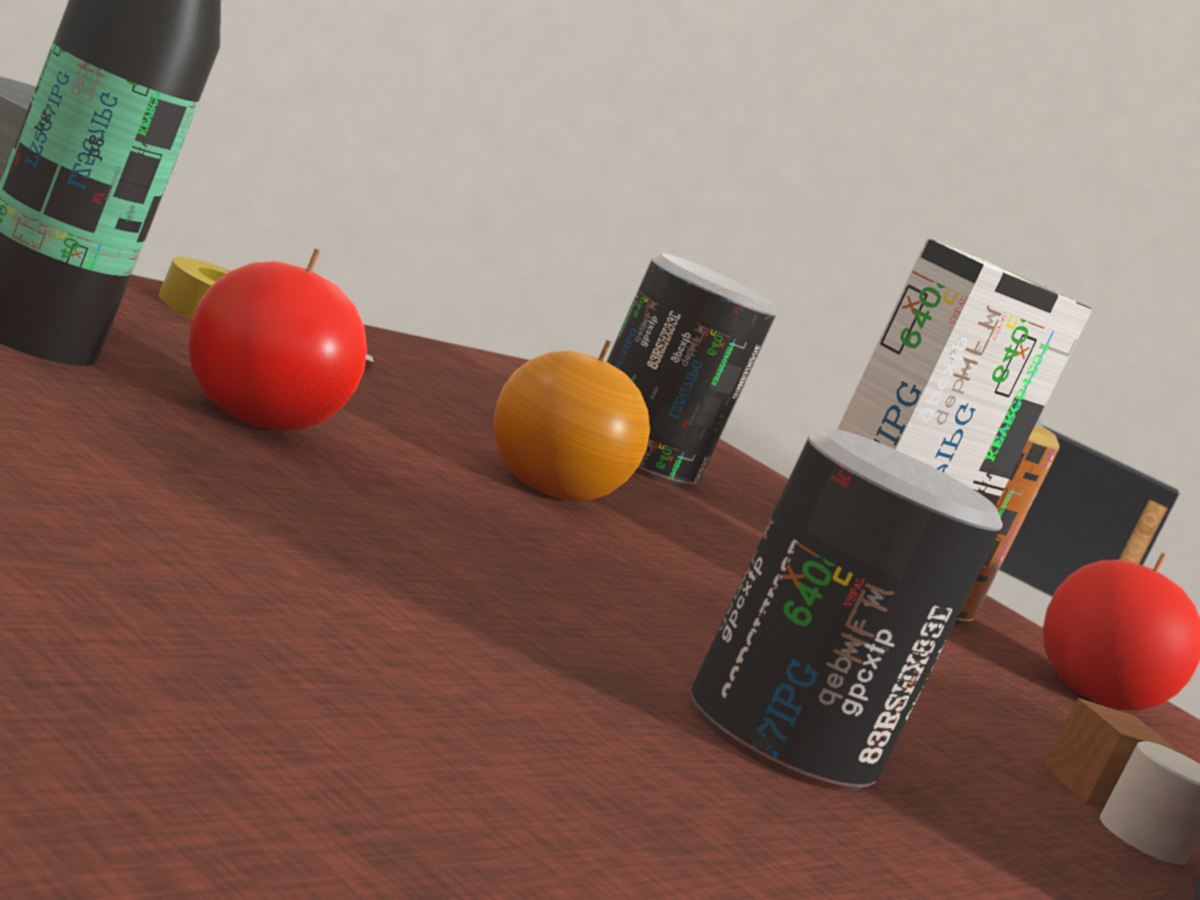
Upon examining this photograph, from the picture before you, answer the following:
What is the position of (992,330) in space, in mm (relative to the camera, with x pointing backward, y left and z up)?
(-909, -181, 55)

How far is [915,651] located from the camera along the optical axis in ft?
2.21

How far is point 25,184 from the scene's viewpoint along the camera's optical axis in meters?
0.76

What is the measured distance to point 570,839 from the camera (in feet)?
1.79

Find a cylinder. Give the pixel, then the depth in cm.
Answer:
(1156, 804), 76.9 cm

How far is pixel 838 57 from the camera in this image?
3.77 meters

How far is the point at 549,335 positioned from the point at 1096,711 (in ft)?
9.72

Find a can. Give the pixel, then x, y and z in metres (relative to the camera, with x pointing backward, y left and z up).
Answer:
(843, 610), at (-0.662, -0.082, -0.054)

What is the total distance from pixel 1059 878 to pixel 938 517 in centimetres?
14.5

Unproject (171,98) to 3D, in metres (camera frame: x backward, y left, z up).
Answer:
(-0.764, 0.166, 0.136)

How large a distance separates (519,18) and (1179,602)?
2707 millimetres

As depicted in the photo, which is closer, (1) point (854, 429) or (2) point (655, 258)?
(1) point (854, 429)

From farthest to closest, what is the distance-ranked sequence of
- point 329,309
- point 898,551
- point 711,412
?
point 711,412, point 329,309, point 898,551

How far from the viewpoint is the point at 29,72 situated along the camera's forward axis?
10.592 ft

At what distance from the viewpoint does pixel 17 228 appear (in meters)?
0.77

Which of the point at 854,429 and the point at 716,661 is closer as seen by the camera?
the point at 716,661

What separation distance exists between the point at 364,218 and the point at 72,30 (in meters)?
2.80

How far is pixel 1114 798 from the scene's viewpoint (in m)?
0.79

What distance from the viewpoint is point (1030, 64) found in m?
3.94
